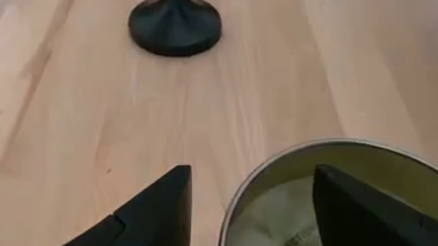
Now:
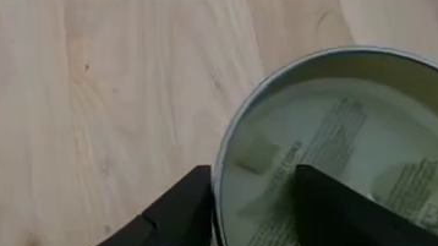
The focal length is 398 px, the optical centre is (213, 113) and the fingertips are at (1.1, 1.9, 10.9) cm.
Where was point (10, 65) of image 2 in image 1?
[42, 156]
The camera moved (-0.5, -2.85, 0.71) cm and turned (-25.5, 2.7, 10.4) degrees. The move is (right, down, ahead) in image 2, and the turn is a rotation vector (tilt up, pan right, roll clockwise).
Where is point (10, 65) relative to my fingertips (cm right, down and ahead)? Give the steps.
In image 1: (42, 156)
Lens distortion: small
With the camera's turn undone = (42, 156) rotated by (25.5, -2.7, -10.4) degrees = (7, 8)
Parallax in y = 8 − 65 = -57 px
Pixels from centre = 8 − 113 = -105 px
Depth = (focal length × move down − pixels from centre × move ahead) / parallax = (398 × (-2.85) − (-105) × 0.71) / (-57) = (-1134.3 − (-74.55)) / (-57) = -1059.75 / (-57) = 18.6 cm
Right of the camera = (x − centre x) × depth / focal length = (10 − 213) × 18.6 / 398 = -9.5 cm
Down from the camera = (y − centre y) × depth / focal length = (65 − 113) × 18.6 / 398 = -2.2 cm
Offset = (right, down, depth) − fingertips = (-9.5, -2.2, 18.6) − (1.1, 1.9, 10.9) = (-10.6, -4.1, 7.7) cm
Between the fingers? no
